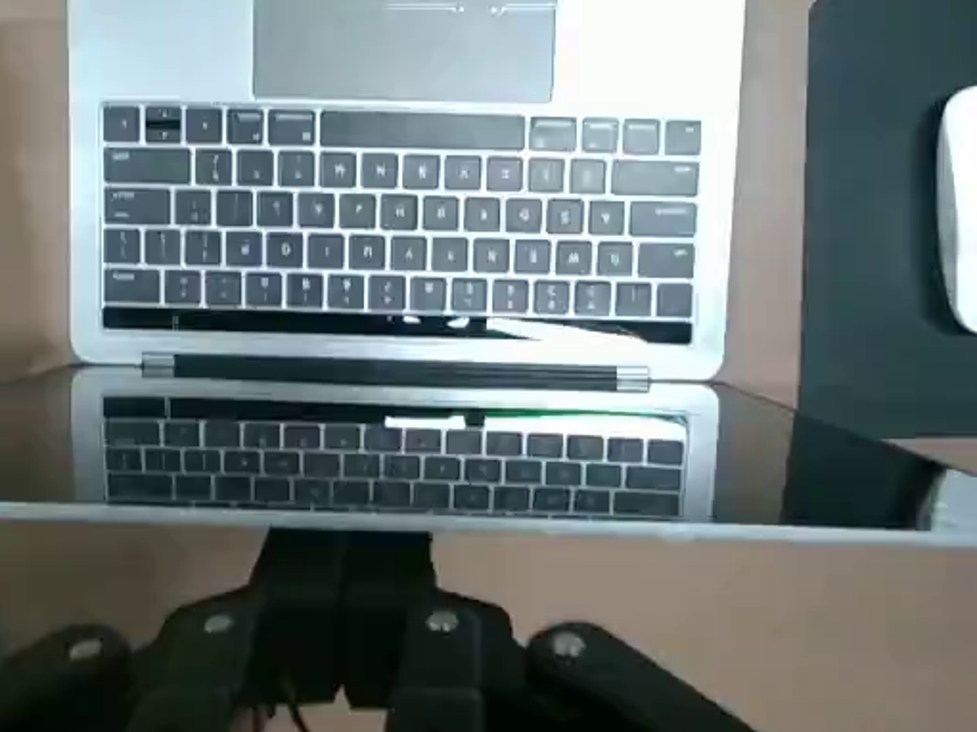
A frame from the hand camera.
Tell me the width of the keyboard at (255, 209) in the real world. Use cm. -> 9
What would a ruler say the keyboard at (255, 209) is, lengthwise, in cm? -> 27
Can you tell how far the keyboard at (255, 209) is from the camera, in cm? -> 34
